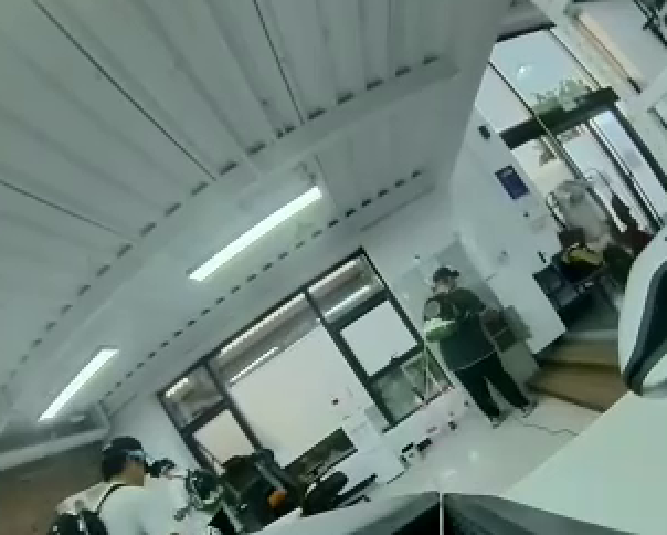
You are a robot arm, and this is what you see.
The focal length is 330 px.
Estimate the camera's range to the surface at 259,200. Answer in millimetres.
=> It's about 3212 millimetres away.
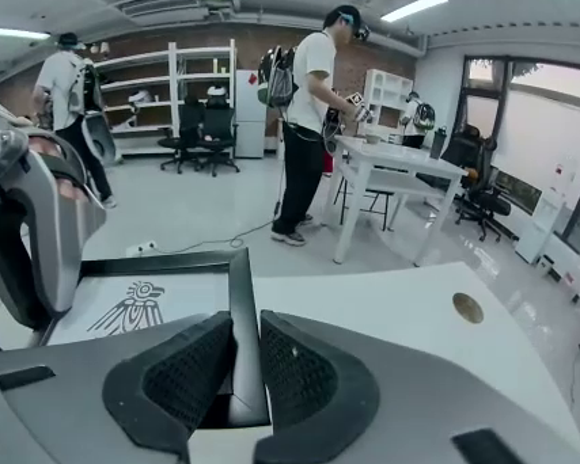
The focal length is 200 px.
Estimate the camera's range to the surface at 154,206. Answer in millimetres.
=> It's about 1827 millimetres away.
